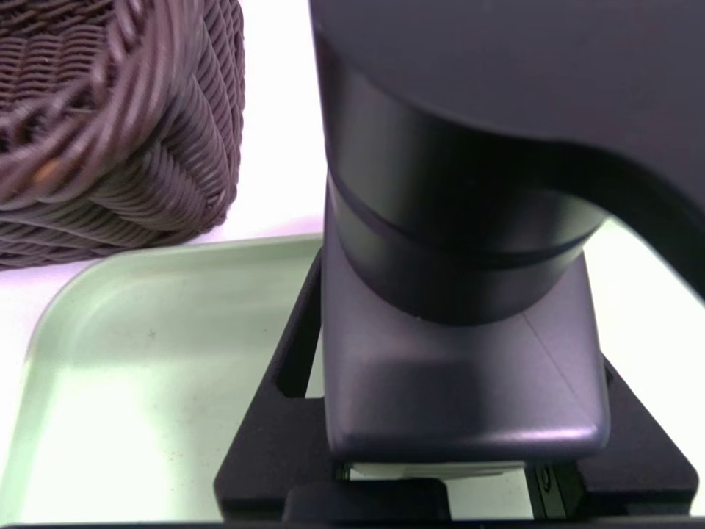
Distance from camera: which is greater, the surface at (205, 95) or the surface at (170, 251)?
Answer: The surface at (170, 251)
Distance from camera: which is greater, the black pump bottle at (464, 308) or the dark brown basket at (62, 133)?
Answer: The dark brown basket
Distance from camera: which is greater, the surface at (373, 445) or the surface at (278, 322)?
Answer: The surface at (278, 322)
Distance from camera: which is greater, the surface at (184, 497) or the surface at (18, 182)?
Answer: The surface at (184, 497)
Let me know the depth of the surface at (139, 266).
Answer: Roughly 7.5 inches
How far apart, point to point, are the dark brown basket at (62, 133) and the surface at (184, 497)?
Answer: Roughly 4.7 inches
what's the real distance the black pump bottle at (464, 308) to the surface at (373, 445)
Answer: Roughly 0.9 inches
